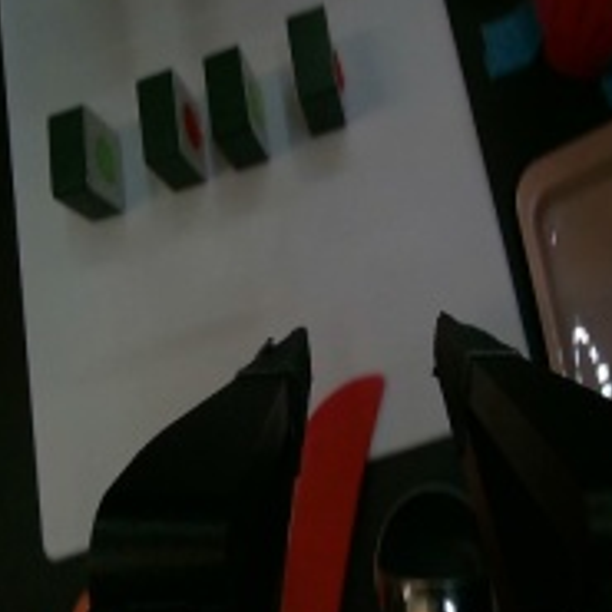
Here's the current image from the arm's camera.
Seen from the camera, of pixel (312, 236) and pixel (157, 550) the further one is pixel (312, 236).
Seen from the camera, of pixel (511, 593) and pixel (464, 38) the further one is pixel (464, 38).
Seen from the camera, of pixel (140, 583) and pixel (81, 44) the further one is pixel (81, 44).
